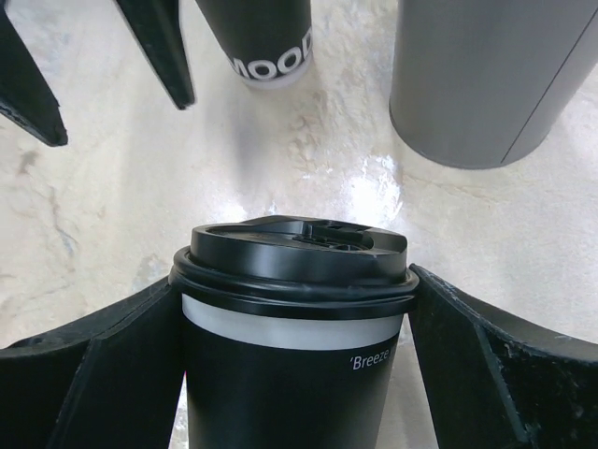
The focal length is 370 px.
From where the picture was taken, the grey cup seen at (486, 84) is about 17 cm away.
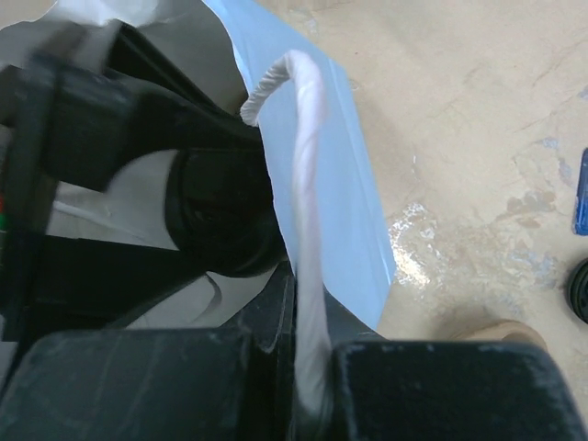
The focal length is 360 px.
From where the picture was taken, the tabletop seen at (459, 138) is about 42 cm away.
